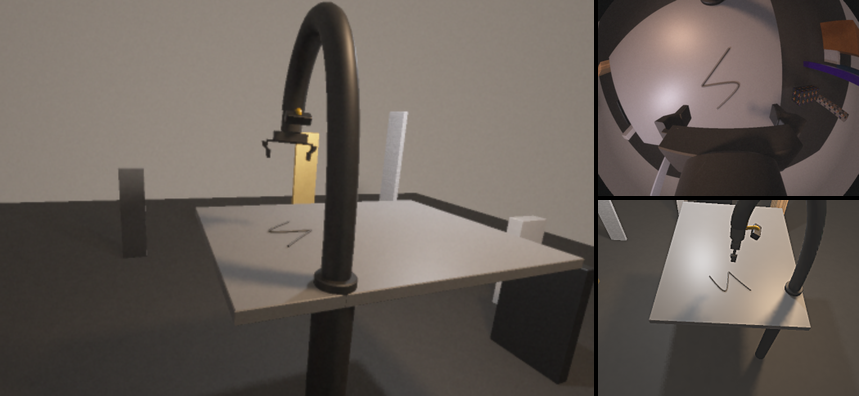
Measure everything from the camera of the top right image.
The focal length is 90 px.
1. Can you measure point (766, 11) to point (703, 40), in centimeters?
Around 25.5 cm, point to point.
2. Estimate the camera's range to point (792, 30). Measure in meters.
Around 0.929 m.
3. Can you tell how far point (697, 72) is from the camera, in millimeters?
Roughly 304 mm.
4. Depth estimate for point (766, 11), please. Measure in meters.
Roughly 0.215 m.
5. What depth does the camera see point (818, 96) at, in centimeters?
Roughly 121.3 cm.
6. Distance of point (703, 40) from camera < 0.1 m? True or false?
False
